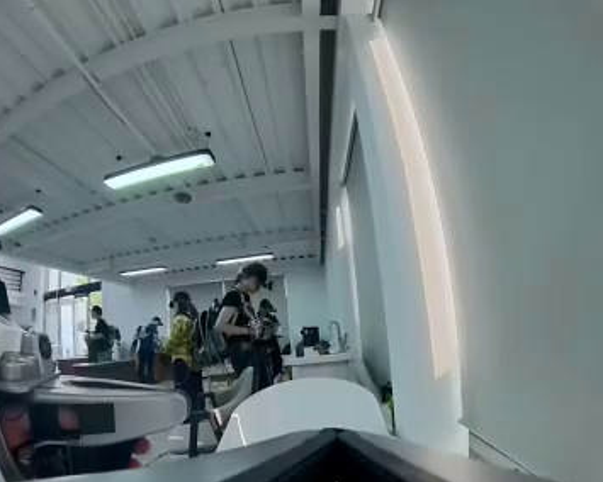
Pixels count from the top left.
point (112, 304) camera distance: 369.5 centimetres
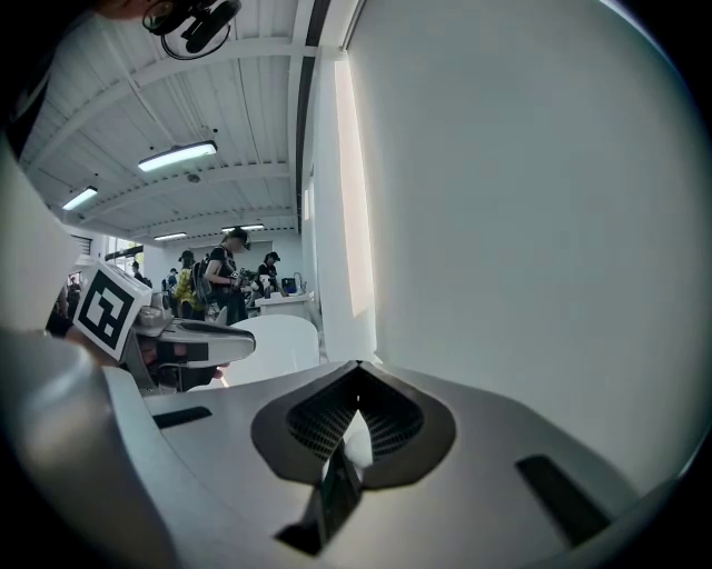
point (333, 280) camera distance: 59.5 centimetres
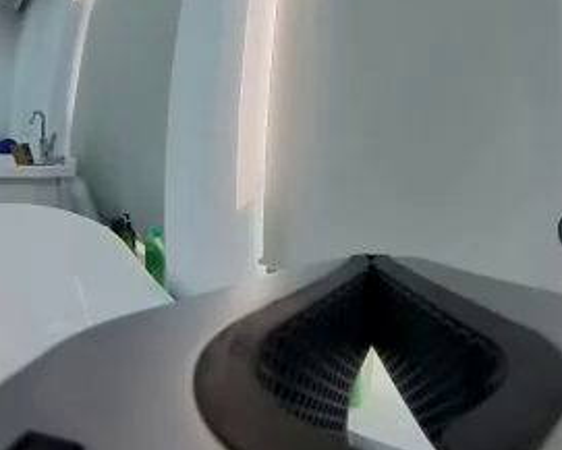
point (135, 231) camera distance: 145.3 centimetres
